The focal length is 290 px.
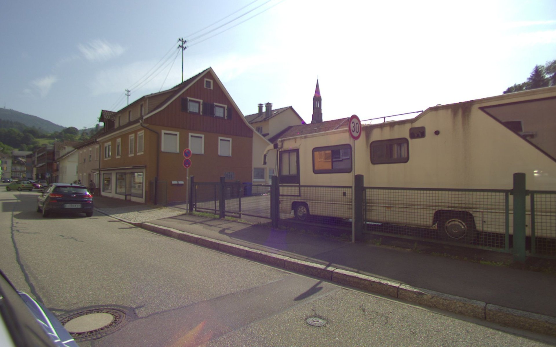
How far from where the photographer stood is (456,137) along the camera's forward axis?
6438 mm

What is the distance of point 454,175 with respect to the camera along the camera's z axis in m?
6.46

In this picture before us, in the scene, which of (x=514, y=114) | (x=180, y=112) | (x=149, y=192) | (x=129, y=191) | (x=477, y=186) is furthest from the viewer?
(x=129, y=191)

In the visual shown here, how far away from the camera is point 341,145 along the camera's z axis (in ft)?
27.9

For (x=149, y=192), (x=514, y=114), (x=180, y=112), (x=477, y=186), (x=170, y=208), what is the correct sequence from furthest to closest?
(x=180, y=112), (x=149, y=192), (x=170, y=208), (x=477, y=186), (x=514, y=114)

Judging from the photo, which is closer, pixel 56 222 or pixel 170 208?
pixel 56 222

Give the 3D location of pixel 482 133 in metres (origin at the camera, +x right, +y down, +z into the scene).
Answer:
(4.39, -0.80, 6.07)

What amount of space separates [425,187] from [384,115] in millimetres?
2080

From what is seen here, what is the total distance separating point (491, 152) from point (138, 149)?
1959cm

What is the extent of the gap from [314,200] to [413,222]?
3.06 meters

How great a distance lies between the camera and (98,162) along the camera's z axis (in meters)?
28.2

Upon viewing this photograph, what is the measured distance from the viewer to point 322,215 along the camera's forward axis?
9105 millimetres

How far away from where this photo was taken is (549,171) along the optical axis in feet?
17.6

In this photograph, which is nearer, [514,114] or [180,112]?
[514,114]

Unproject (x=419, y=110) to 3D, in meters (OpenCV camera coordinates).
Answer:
(3.53, -1.47, 6.99)

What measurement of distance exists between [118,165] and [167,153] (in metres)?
6.58

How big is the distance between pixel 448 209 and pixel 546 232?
1789 millimetres

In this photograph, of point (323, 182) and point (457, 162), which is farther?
point (323, 182)

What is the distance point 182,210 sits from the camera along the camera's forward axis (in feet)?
46.9

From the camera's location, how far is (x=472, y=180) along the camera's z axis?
623 centimetres

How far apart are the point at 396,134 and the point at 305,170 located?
10.1ft

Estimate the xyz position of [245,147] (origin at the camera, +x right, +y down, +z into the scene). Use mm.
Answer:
(-2302, -2023, 23729)

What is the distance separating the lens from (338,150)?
28.5 feet
